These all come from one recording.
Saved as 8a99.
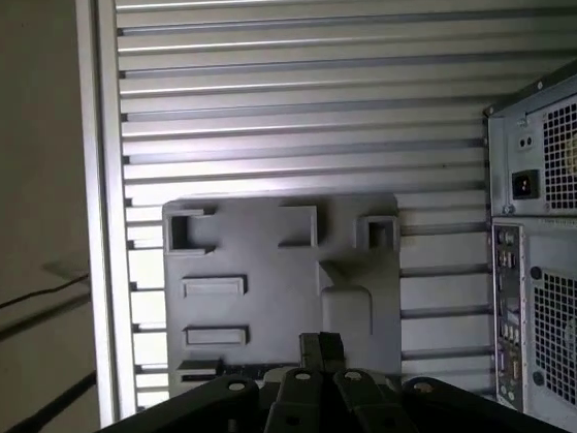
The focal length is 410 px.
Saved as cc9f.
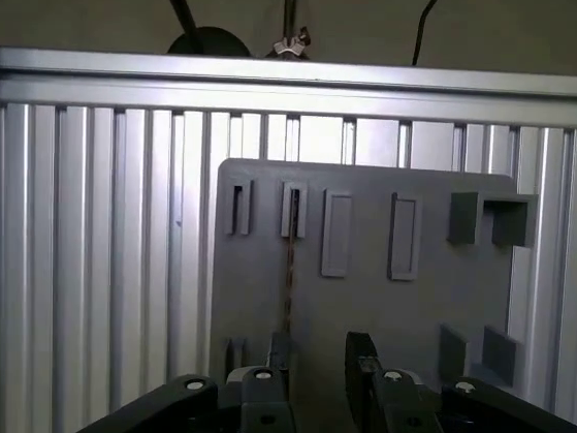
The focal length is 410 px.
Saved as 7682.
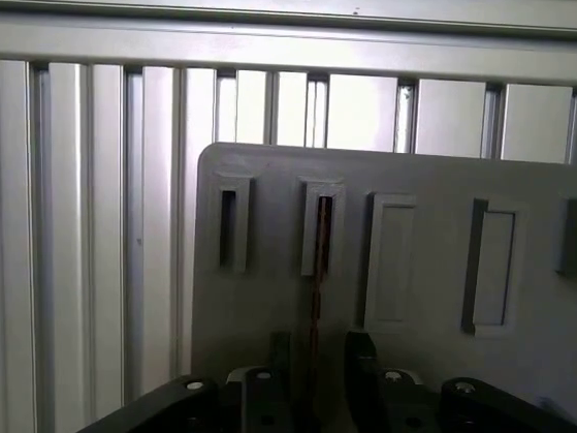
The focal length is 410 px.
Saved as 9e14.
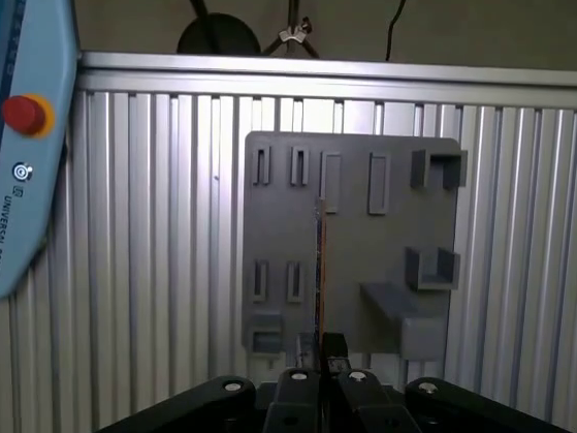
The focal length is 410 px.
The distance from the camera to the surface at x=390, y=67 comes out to fifteen inches.
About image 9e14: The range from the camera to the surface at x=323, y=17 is forty-nine inches.
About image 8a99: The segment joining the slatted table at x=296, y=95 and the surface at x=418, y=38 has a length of five inches.
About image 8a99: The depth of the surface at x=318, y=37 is fifteen inches.
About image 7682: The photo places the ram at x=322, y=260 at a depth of seven inches.
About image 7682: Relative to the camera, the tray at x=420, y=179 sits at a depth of seven inches.
